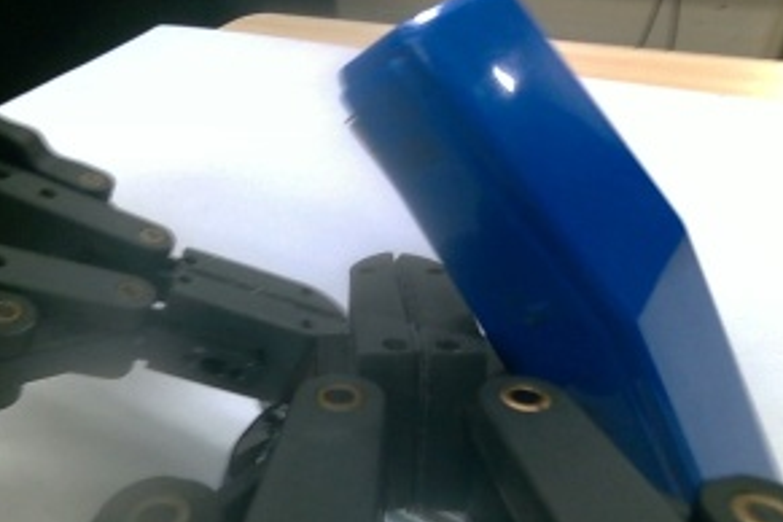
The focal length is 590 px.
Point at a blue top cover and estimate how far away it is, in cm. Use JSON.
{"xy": [547, 219], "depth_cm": 6.5}
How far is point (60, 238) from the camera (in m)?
0.126
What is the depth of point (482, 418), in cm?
6.5
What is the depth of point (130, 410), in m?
0.178
